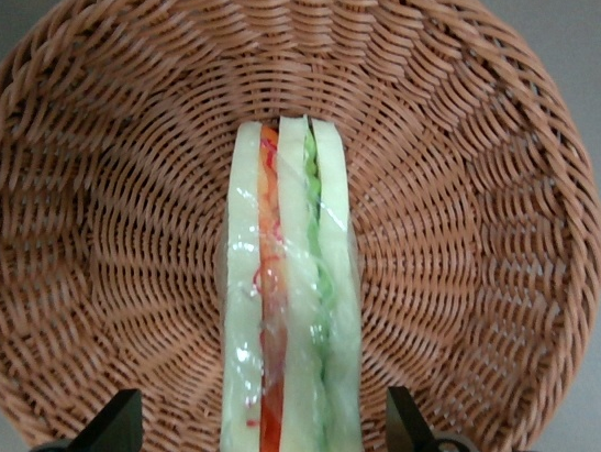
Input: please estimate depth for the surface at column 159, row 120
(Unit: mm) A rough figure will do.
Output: 222
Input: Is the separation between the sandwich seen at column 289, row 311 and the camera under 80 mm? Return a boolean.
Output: False
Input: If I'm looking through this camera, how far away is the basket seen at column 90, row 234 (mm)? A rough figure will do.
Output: 236
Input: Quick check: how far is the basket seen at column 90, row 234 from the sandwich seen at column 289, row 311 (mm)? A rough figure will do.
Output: 144
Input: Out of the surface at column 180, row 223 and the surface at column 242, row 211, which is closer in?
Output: surface at column 242, row 211
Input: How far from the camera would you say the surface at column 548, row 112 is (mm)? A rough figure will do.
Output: 173
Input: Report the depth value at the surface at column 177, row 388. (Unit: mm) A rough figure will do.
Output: 249
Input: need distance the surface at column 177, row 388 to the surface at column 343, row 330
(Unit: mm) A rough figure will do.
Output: 144
